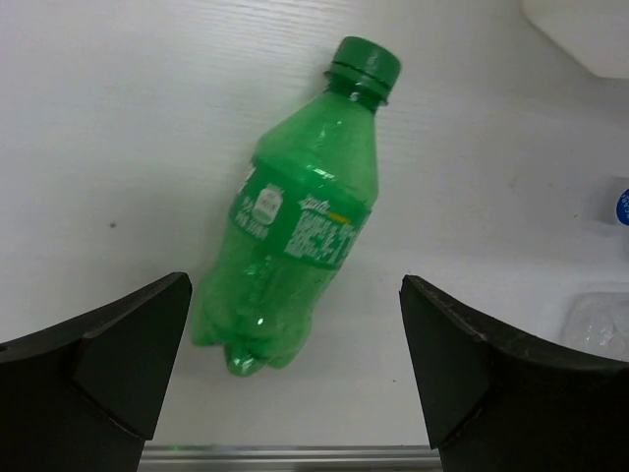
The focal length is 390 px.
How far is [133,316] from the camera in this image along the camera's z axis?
0.104 m

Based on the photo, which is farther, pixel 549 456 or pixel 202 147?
pixel 202 147

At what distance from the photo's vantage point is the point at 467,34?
0.657ft

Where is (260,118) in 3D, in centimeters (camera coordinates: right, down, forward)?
(-2.4, -6.3, 19.9)

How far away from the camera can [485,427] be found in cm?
7.9

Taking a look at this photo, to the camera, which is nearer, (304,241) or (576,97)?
(304,241)

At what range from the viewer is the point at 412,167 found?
0.718 ft

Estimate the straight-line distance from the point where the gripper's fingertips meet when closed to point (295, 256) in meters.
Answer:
0.015

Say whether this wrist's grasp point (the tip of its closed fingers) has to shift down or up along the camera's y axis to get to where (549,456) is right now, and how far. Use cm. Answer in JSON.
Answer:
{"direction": "down", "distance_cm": 1.9}

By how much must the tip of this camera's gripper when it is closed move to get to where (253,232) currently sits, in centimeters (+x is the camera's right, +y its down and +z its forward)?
(-1.7, -2.0, 1.2)

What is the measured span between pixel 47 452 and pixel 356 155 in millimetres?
135

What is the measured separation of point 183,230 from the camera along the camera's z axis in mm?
212

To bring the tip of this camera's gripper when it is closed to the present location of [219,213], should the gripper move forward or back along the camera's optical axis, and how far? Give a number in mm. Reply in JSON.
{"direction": "forward", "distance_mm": 62}

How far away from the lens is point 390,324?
0.250 meters

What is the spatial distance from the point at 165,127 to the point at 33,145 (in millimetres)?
64

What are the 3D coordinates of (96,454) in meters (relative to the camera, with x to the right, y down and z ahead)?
(-0.048, 0.049, 0.088)

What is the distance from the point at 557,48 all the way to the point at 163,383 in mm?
253

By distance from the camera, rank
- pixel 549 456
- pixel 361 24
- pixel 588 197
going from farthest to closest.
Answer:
pixel 588 197 > pixel 361 24 > pixel 549 456

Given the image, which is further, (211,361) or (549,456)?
(211,361)

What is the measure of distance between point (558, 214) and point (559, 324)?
0.083 metres

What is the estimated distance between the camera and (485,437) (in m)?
0.079

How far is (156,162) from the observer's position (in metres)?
0.199

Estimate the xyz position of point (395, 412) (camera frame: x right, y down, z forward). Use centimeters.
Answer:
(6.3, 12.3, 27.4)

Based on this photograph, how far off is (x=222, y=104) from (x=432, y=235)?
0.464 feet

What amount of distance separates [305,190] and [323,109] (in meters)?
0.038

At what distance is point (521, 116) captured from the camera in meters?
0.218

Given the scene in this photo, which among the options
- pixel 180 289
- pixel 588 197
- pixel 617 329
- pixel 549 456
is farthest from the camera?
pixel 617 329
